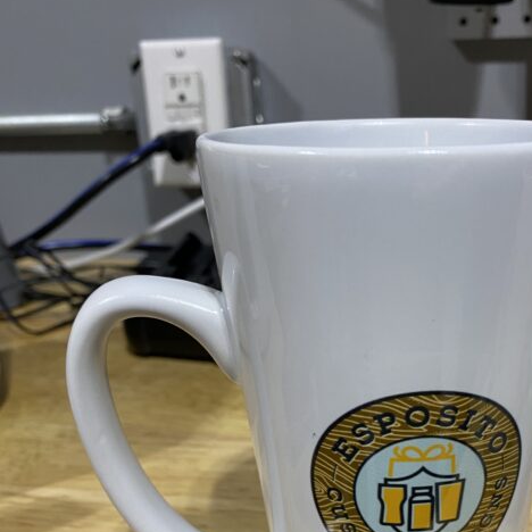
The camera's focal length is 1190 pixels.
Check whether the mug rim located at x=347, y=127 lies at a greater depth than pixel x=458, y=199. Yes.
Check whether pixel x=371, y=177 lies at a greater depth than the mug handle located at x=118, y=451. No.
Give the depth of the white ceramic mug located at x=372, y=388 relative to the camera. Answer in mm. Roughly 252 mm.
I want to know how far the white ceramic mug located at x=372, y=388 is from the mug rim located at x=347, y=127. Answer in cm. That's roughly 9 cm.
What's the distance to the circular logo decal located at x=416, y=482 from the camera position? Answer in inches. I'd estimate 10 in.
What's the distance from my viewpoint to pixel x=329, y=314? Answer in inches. Depth: 10 in.
